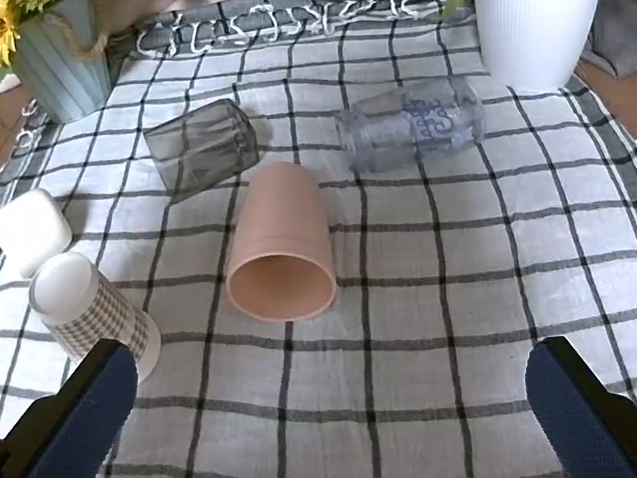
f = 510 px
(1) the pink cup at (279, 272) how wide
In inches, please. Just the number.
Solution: 2.7
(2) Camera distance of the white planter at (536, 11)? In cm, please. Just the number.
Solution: 44.6
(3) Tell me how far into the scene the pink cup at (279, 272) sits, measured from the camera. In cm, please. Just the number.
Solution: 38.2
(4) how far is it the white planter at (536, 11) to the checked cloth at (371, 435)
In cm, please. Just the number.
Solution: 40.6
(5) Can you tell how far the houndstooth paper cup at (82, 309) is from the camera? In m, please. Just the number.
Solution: 0.290
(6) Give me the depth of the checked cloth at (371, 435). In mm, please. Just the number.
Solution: 302
